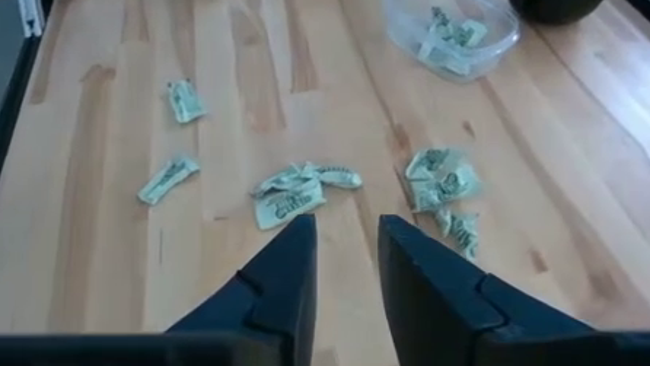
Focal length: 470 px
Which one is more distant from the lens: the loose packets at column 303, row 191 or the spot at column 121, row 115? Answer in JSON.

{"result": "spot at column 121, row 115"}

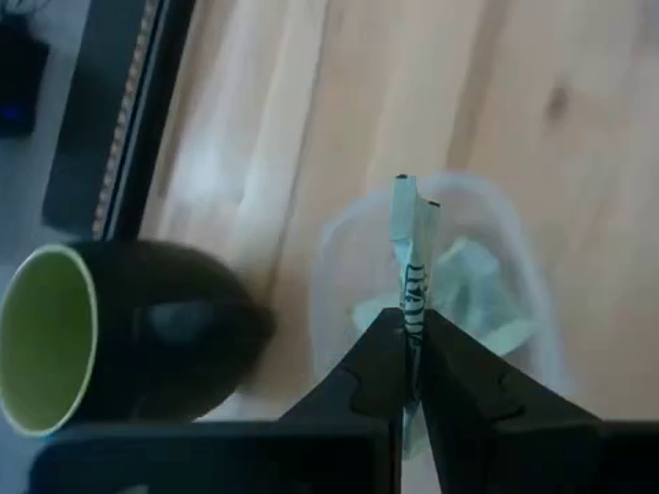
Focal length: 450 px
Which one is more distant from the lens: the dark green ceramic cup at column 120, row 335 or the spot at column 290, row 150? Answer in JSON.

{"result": "spot at column 290, row 150"}

